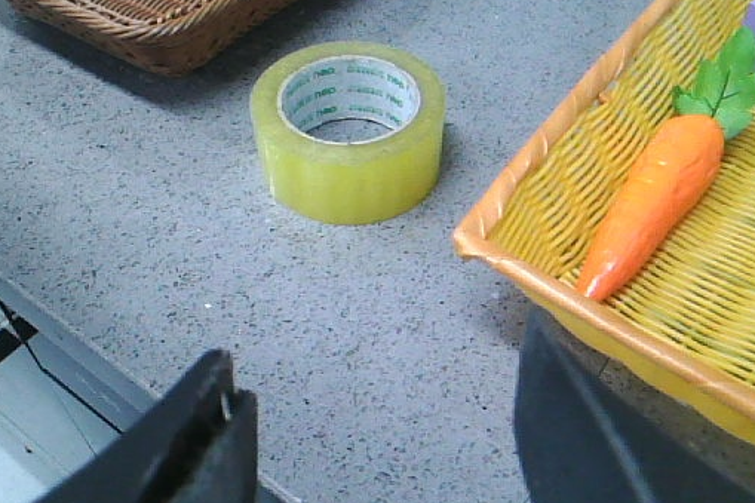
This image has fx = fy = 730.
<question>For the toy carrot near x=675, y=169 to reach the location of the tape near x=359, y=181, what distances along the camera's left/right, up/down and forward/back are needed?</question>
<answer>Left: 6.4 in, down: 0.2 in and forward: 0.4 in.</answer>
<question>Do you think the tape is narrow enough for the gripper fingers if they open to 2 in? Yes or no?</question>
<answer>No.</answer>
